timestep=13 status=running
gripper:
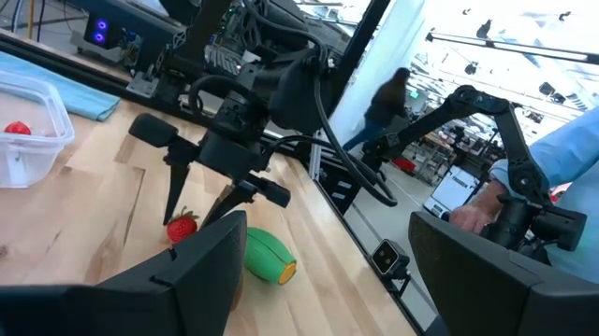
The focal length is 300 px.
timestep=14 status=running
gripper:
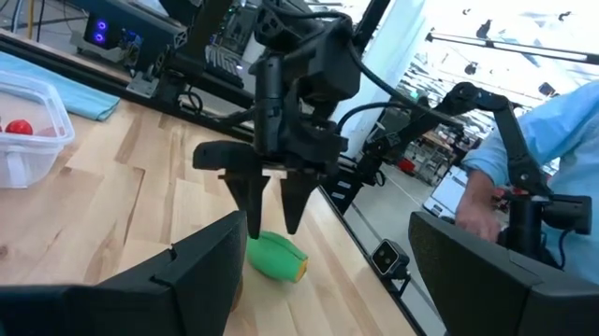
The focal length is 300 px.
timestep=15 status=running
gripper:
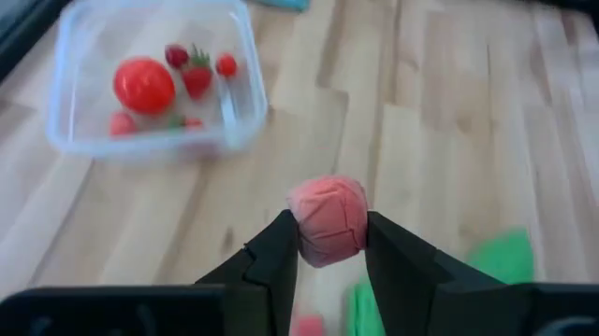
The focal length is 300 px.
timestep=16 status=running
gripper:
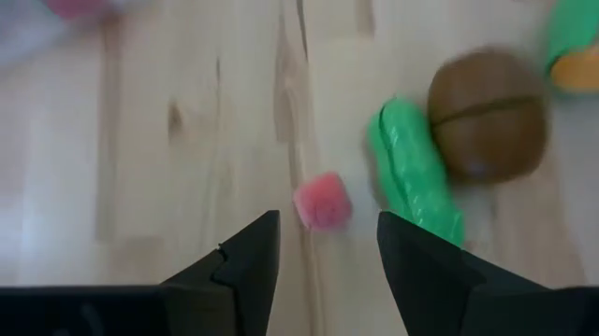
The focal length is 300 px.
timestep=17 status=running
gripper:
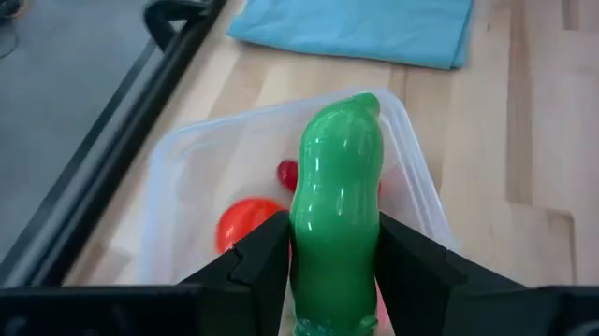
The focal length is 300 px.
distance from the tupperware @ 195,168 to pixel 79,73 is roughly 1856 mm
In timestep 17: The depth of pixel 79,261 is 260 mm.
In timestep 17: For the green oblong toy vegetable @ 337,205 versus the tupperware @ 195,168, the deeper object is the tupperware.
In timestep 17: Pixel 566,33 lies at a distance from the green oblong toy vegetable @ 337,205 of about 336 mm.
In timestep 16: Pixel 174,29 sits 209 mm from the camera.
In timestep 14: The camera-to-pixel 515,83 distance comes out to 3642 mm.
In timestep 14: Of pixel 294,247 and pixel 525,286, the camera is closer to pixel 525,286.
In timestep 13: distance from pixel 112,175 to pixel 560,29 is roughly 4688 mm
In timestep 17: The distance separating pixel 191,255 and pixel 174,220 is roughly 38 mm.
